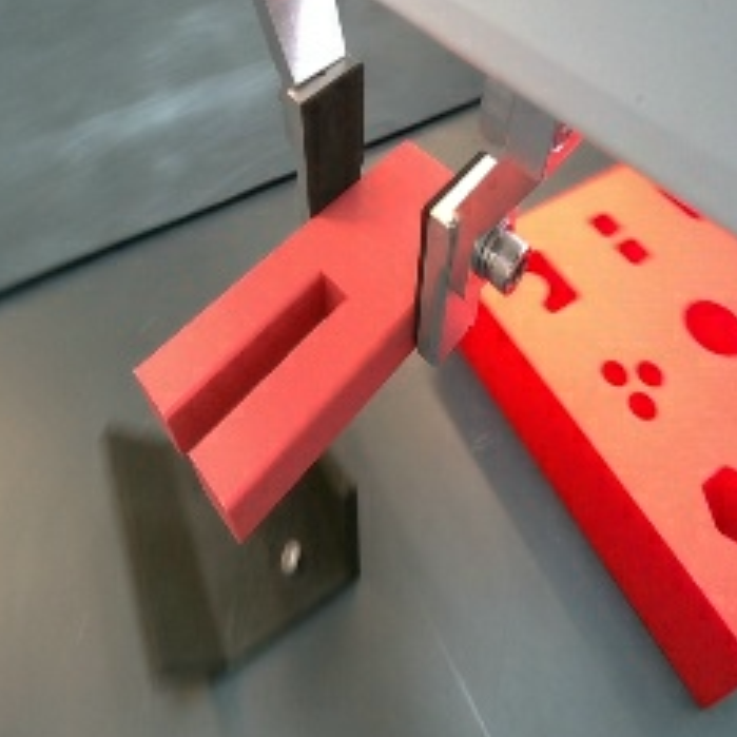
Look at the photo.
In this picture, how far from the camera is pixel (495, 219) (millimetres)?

around 122 mm

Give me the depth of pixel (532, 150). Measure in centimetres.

around 10.6 cm

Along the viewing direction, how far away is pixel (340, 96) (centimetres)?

around 14.1 cm

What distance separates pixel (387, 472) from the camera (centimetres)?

around 31.0 cm

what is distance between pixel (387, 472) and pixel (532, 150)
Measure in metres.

around 0.221 m

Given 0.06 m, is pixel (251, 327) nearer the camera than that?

no

